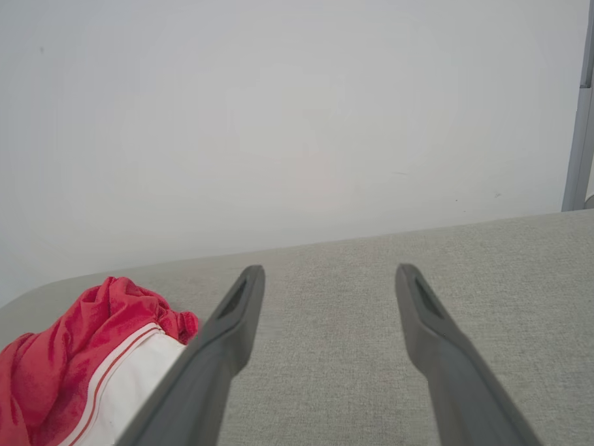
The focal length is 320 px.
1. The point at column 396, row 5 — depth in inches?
Around 15.9 inches
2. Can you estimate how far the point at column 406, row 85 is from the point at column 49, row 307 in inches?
Around 24.4 inches
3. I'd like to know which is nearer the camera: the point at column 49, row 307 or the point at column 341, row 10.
The point at column 341, row 10
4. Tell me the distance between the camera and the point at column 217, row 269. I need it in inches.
Around 17.8 inches
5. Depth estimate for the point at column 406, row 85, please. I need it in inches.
Around 17.8 inches
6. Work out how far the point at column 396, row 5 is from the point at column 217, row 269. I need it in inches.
Around 16.7 inches
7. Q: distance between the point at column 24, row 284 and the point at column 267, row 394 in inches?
Around 33.9 inches
